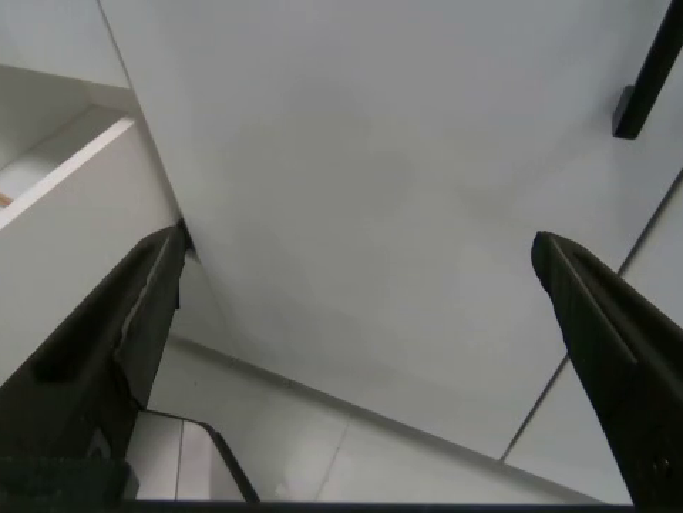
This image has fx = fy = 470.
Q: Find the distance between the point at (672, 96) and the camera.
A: Close to 24.2 cm.
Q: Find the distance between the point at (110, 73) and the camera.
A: Close to 37.0 cm.
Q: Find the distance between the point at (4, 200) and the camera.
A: Close to 54.1 cm.
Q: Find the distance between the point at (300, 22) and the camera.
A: Close to 27.8 cm.
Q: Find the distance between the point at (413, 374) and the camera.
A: Close to 55.3 cm.
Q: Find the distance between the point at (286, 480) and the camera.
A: Close to 69.8 cm.
